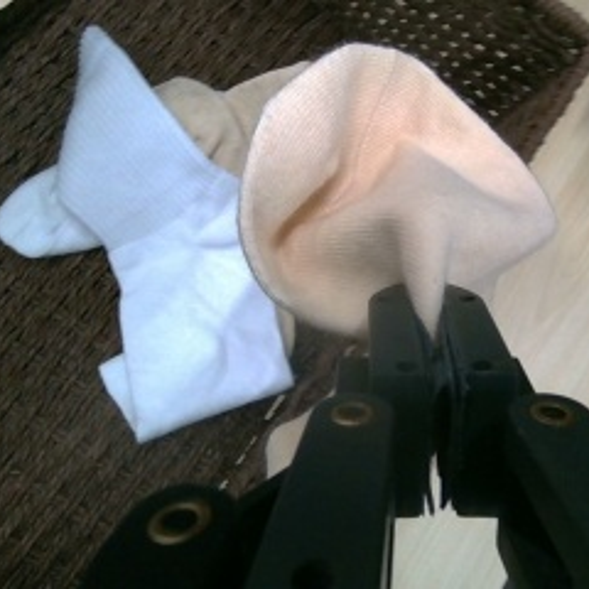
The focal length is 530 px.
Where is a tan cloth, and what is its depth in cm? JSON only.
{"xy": [393, 197], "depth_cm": 11.8}
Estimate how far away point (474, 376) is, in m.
0.08
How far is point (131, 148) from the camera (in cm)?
26.0
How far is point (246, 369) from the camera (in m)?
0.27
